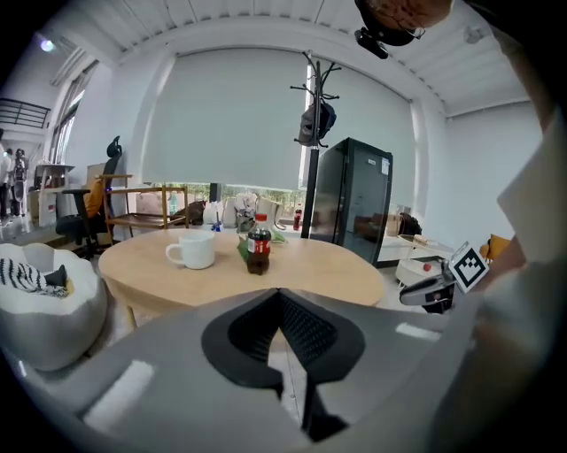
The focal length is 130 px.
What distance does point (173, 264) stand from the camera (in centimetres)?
31.0

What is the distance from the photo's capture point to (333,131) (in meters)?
1.18

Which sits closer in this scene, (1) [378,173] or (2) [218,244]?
(2) [218,244]

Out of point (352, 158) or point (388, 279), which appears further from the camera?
point (388, 279)

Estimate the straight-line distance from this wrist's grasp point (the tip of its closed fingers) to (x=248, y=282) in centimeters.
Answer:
22.2

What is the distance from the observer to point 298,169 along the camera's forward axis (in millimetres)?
1232

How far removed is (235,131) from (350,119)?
125.2 cm

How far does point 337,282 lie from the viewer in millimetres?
327

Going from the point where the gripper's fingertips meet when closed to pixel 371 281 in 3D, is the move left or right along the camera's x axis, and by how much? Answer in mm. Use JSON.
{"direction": "right", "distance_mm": 258}

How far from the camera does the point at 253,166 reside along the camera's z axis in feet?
3.89

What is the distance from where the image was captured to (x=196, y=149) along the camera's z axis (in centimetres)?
108.5

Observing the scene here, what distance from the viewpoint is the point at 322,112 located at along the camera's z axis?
0.67 m

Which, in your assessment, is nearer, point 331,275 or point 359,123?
point 331,275

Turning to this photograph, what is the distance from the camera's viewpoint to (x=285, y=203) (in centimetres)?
137.7

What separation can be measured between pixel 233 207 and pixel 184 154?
32.30 inches

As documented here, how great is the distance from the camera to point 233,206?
102.0cm

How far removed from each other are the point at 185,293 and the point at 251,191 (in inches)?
44.57

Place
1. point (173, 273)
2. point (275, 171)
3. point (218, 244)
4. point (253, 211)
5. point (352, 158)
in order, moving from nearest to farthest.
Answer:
point (173, 273) → point (218, 244) → point (352, 158) → point (253, 211) → point (275, 171)

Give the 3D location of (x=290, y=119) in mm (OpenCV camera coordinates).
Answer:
(96, -1055, 1126)

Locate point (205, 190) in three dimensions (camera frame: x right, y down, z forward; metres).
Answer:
(-0.763, -0.356, 1.232)

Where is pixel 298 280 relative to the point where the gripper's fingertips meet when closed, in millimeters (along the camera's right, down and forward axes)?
(37, 88, 216)

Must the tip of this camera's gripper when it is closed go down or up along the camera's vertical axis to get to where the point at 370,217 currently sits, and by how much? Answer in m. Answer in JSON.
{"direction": "up", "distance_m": 0.107}

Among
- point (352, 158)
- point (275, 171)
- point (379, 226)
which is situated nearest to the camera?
point (352, 158)

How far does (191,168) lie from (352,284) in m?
1.51

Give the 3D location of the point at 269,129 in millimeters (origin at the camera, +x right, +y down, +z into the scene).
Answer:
(-103, -930, 1128)

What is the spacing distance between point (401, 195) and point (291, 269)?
200.5 cm

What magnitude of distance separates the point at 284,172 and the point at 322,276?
42.99 inches
